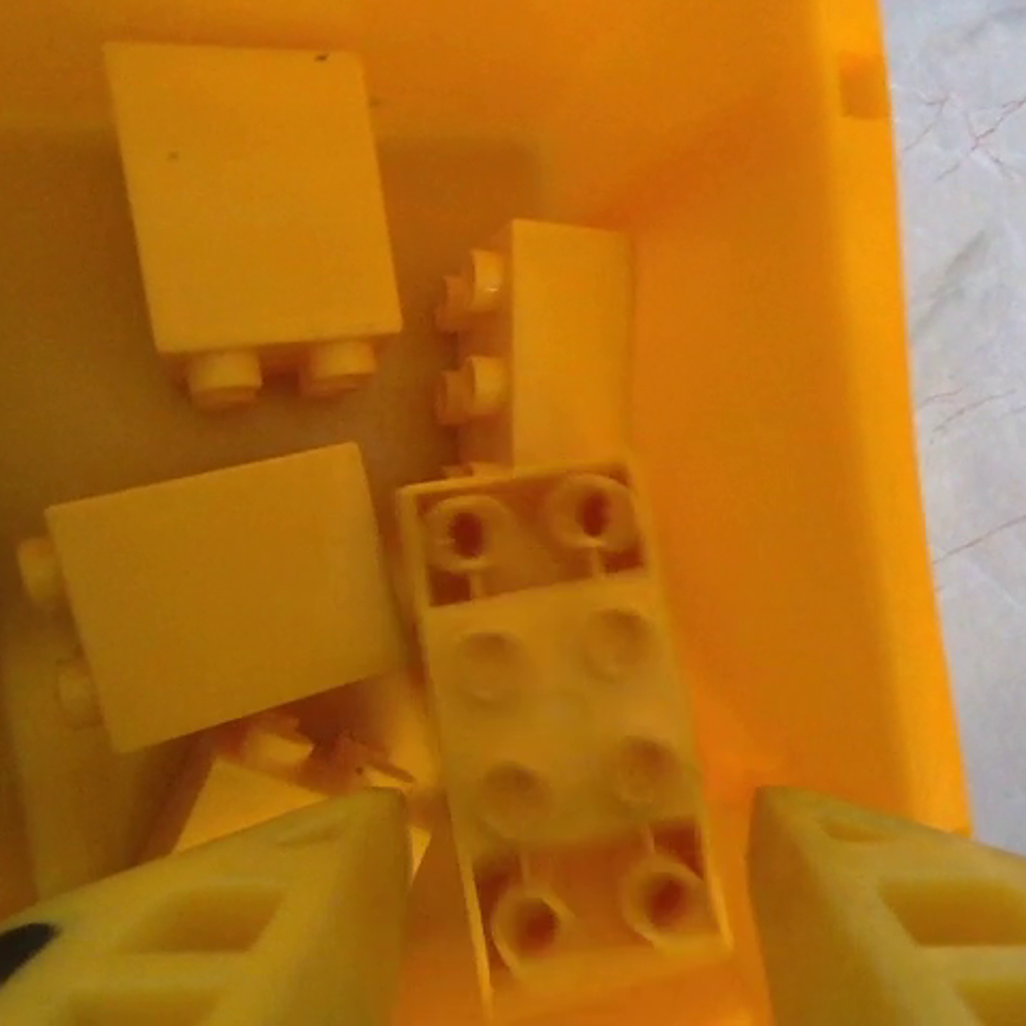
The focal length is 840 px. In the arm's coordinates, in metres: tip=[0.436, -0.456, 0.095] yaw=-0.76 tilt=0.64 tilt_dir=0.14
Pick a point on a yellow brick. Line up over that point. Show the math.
Yellow brick: pixel (244, 796)
Where the gripper would land: (532, 800)
Error right in the image ≈ -0.033 m
Error up in the image ≈ -0.001 m
Image right, in the arm's axes = (cos(yaw), sin(yaw)) = (cos(-0.76), sin(-0.76)) = (0.725, -0.689)
Image up, in the arm's axes = (-sin(yaw), cos(yaw)) = (0.689, 0.725)
Move = error right * image right + error up * image up = -0.033 * (0.725, -0.689) + (-0.001) * (0.689, 0.725) = (-0.025, 0.022) m
Goal = tip + move = (0.436, -0.456) + (-0.025, 0.022) = (0.411, -0.434) m
Distance to move = sqrt((-0.025)^2 + 0.022^2) = 0.033 m
Already lined up (within 0.02 m)? 0.033 >= 0.02, so no
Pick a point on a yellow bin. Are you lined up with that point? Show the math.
Yellow bin: pixel (806, 428)
Where the gripper would land: (532, 800)
Error right in the image ≈ 0.028 m
Error up in the image ≈ 0.046 m
Image right, in the arm's axes = (cos(yaw), sin(yaw)) = (cos(-0.76), sin(-0.76)) = (0.725, -0.689)
Image up, in the arm's axes = (-sin(yaw), cos(yaw)) = (0.689, 0.725)
Move = error right * image right + error up * image up = 0.028 * (0.725, -0.689) + 0.046 * (0.689, 0.725) = (0.052, 0.014) m
Goal = tip + move = (0.436, -0.456) + (0.052, 0.014) = (0.488, -0.442) m
Distance to move = sqrt(0.052^2 + 0.014^2) = 0.054 m
Lined up (within 0.02 m)? 0.054 >= 0.02, so no
